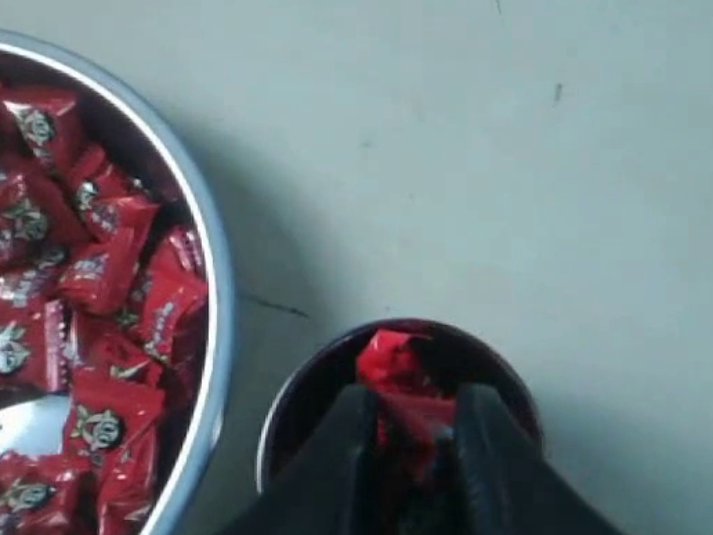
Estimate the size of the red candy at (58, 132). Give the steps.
Physical size ~ 2.9 cm
Edge pixels: (31, 85), (74, 161)
Apparent size = sqrt((74 - 31)**2 + (161 - 85)**2) = 87 px
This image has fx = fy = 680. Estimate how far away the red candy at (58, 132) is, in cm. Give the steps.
Distance = focal length * physical size / apparent size = 680 * 2.9 / 87 = 22.7 cm
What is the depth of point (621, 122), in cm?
27.7
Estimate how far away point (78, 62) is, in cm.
23.4
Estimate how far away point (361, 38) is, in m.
0.287
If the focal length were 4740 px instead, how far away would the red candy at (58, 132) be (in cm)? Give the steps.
Distance = focal length * physical size / apparent size = 4740 * 2.9 / 87 = 158.0 cm
